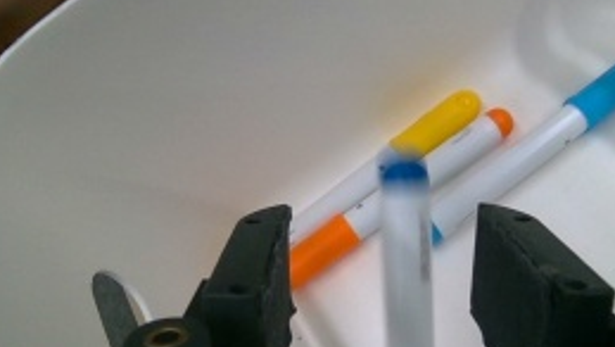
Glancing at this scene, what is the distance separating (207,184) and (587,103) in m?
0.167

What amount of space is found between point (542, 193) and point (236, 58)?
0.144 metres

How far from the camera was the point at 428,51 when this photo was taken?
0.759 feet

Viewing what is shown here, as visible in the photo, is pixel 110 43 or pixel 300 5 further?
pixel 300 5

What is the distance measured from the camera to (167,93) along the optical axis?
182mm

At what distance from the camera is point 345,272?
236mm

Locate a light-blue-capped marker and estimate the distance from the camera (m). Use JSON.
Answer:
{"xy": [549, 139], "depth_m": 0.224}

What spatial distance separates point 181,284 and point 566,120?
0.176 metres

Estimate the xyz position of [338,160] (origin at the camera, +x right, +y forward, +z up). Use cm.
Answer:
(1.5, 25.0, 0.6)

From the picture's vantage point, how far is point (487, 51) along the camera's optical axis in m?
0.248

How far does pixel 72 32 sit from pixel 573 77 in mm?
211

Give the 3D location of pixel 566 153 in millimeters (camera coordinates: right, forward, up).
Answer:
(118, 229, 9)

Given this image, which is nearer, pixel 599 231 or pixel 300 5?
pixel 300 5

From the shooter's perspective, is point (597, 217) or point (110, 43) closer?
point (110, 43)

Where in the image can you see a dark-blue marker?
(409, 317)

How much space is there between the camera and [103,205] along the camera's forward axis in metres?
0.180

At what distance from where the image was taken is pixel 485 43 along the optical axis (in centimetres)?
24.6

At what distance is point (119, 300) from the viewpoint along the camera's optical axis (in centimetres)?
16.1

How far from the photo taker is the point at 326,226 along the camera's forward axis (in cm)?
23.2
